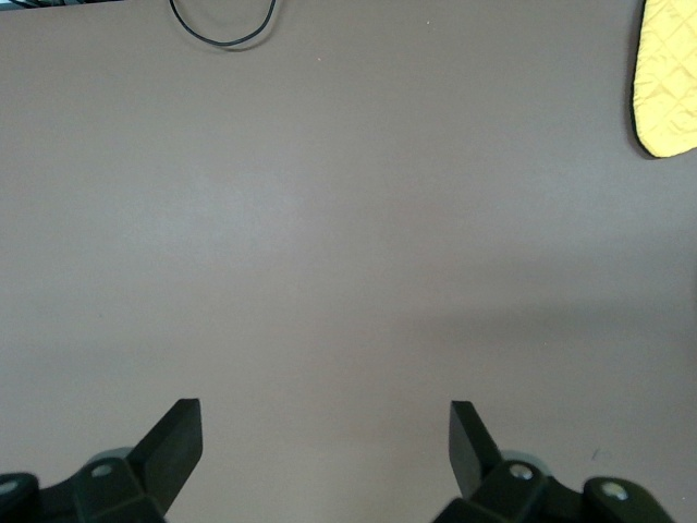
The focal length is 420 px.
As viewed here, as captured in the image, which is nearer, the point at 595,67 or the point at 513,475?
the point at 513,475

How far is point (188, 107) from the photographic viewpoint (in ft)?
1.945

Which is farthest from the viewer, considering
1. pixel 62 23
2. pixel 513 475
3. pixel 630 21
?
pixel 62 23

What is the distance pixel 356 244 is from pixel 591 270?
1.080 ft

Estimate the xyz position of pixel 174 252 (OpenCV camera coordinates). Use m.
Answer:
(-0.256, -0.020, 0.609)

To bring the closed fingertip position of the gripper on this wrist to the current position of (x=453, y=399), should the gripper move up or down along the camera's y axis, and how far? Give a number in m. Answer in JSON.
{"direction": "down", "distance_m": 0.129}

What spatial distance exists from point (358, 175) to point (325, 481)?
0.449 meters

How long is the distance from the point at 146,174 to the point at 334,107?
286 mm

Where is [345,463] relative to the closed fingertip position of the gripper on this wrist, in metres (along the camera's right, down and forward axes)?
(0.001, 0.229, 0.456)

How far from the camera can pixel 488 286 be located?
0.591m

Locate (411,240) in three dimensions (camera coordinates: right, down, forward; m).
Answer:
(0.083, -0.036, 0.591)

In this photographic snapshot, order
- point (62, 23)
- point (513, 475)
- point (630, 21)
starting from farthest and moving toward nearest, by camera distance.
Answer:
point (62, 23) → point (630, 21) → point (513, 475)

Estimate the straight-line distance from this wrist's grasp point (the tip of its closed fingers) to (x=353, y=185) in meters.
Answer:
0.460

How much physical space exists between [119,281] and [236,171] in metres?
0.239

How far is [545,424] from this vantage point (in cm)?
60.2

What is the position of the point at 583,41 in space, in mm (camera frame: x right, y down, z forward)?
(310, -301, 561)

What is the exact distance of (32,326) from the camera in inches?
24.71

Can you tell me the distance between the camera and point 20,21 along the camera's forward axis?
595 millimetres

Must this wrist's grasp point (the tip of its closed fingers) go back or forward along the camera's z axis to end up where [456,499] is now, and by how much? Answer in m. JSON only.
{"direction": "back", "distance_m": 0.077}

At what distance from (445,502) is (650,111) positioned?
61.1 cm

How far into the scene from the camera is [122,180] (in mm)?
605

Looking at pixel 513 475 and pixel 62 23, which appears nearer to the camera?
pixel 513 475

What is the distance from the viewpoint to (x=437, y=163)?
1.910 ft

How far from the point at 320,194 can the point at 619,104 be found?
0.423 m

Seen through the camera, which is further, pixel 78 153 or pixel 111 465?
pixel 78 153

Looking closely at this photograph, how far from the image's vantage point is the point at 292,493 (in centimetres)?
62.8

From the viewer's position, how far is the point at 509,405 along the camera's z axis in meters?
0.603
